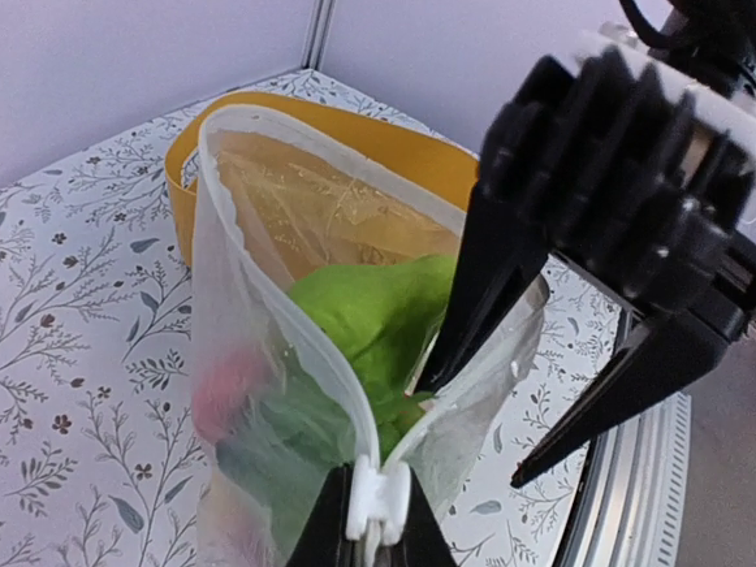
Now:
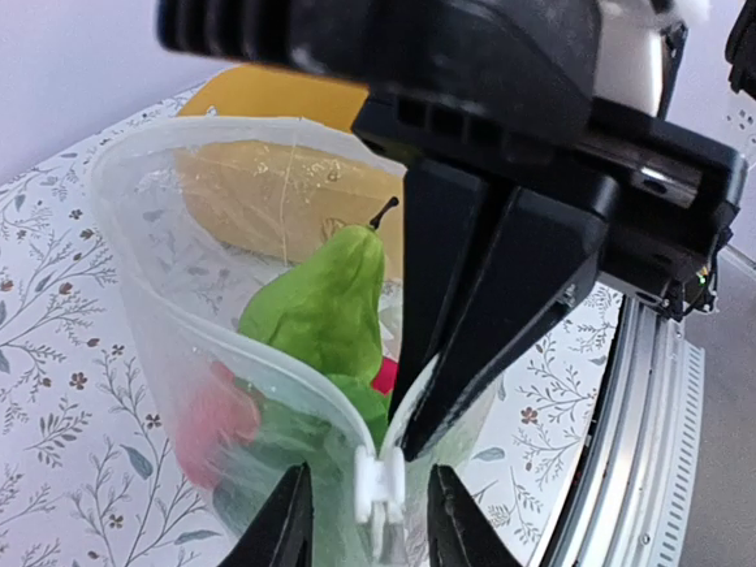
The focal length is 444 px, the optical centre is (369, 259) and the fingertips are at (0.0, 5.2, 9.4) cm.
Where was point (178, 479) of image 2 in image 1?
[171, 534]
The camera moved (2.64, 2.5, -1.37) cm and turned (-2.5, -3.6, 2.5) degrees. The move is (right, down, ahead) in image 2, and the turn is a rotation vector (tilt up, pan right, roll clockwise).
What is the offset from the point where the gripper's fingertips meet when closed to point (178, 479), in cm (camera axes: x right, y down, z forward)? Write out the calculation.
In image 1: (171, 534)
Lens distortion: too large to triangulate
Depth by eye ≈ 28.0 cm
Right of the camera ≈ -14.1 cm
Down from the camera ≈ 16.2 cm
From the fingertips = (right, down, depth) - fingertips = (-14.1, 16.2, 28.0) - (0.0, 5.2, 9.4) = (-14.1, 11.0, 18.6) cm
Between the fingers? no
